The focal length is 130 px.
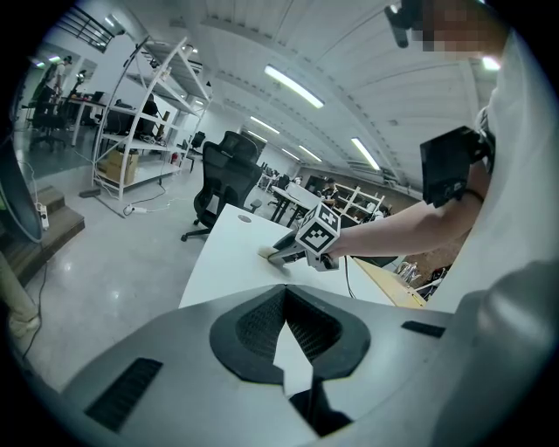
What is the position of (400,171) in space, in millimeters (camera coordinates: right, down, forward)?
(3210, -1372, 2745)

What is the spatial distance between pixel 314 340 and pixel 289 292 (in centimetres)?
4.0

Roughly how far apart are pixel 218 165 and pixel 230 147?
0.158 m

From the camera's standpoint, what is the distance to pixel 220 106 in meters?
4.077

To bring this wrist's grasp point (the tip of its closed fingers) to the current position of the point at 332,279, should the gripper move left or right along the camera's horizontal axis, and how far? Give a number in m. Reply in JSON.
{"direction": "right", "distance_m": 0.171}

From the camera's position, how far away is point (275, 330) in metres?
0.084

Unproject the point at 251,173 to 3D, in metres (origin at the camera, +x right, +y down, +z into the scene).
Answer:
(-0.219, -0.341, 0.879)

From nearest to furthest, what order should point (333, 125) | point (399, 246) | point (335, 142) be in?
1. point (399, 246)
2. point (333, 125)
3. point (335, 142)

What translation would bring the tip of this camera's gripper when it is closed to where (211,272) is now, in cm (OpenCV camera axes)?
(-14.4, 4.5, 11.7)

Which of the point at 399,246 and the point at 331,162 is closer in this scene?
the point at 399,246

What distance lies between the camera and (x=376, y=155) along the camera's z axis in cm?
294.3

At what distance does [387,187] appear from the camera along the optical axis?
3501mm

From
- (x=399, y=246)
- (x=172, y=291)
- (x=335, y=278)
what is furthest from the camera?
(x=172, y=291)

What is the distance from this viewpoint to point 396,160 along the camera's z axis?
253.2 cm

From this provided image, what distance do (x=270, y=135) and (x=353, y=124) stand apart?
11.797 ft

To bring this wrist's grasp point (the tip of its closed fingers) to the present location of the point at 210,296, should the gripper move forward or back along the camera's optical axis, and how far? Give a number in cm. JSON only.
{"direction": "forward", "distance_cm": 7.5}

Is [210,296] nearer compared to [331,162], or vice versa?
[210,296]

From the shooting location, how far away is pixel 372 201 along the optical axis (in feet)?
11.739

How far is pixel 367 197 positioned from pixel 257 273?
4431mm

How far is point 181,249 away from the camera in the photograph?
1.113m

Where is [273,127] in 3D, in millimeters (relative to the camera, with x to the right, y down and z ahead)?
(-342, -3786, 4586)

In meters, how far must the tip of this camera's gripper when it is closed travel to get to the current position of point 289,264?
0.295

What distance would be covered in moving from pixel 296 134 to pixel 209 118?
3714 mm

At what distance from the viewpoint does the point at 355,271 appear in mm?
617

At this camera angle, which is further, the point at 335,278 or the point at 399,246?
the point at 335,278

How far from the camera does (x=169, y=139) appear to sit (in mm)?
2180

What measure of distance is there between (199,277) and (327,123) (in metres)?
4.125
